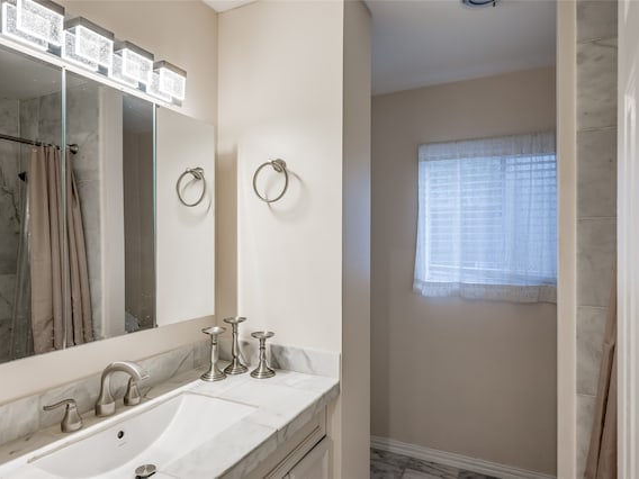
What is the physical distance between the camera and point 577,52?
1.59 meters

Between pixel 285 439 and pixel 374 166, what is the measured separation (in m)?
2.11

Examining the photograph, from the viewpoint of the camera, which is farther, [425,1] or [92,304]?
[425,1]

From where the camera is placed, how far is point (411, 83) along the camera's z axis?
2.82 meters

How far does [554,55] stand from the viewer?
7.95 ft

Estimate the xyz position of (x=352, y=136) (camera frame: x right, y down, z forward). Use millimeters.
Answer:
(138, -433, 1789)

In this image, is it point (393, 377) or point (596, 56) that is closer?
point (596, 56)

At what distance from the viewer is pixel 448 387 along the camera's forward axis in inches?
110

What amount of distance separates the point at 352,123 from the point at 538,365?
1877mm

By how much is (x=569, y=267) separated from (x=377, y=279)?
4.91ft

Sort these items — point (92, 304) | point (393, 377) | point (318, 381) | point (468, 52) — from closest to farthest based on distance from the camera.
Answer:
point (92, 304), point (318, 381), point (468, 52), point (393, 377)

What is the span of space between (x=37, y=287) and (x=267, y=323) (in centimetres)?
90

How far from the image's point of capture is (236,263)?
1.94 metres

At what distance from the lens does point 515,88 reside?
2.63 meters

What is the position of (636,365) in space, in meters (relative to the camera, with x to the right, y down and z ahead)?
(0.28, 0.11, 0.39)

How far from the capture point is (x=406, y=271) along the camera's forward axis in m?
2.92

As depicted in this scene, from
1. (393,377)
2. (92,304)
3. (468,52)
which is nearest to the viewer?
(92,304)

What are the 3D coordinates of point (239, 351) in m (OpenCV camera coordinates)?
(-0.36, 0.50, 1.87)

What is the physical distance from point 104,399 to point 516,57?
2632 mm

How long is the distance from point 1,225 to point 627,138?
1.35m

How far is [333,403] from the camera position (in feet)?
5.54

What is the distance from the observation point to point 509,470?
263 centimetres

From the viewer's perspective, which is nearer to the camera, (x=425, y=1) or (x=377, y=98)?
(x=425, y=1)
